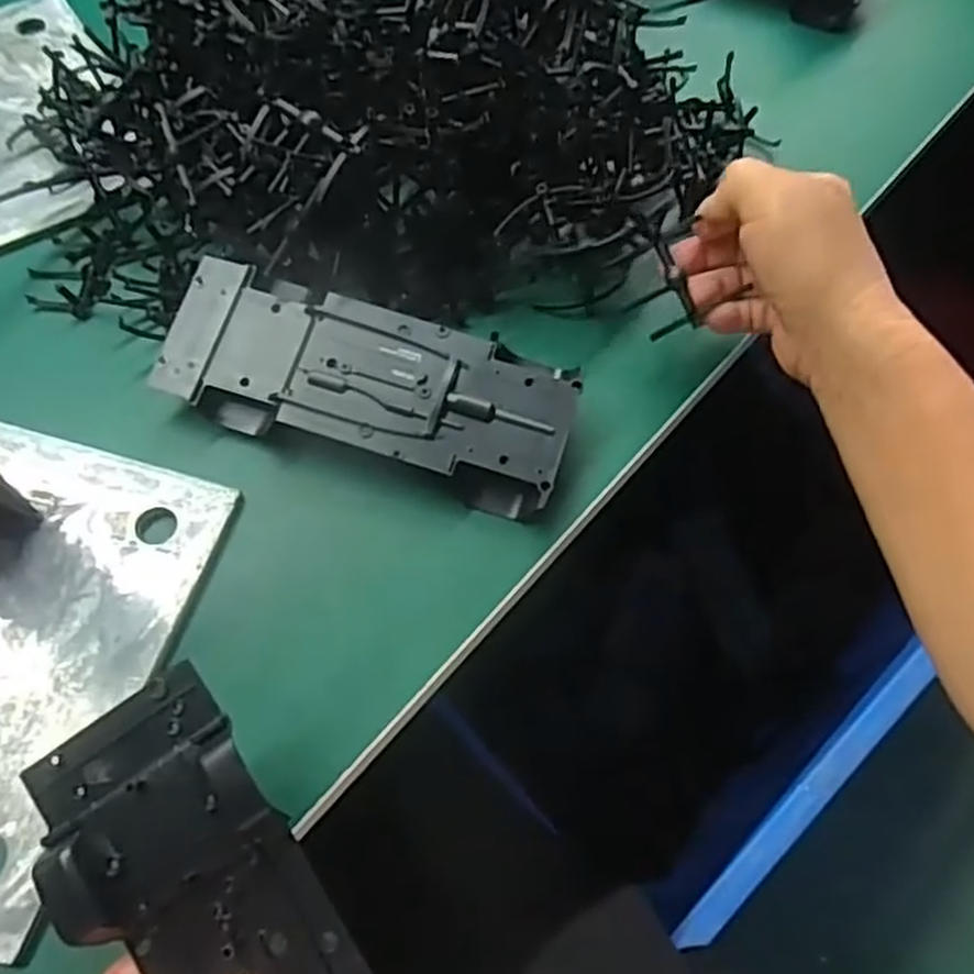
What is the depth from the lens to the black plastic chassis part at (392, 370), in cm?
38.5
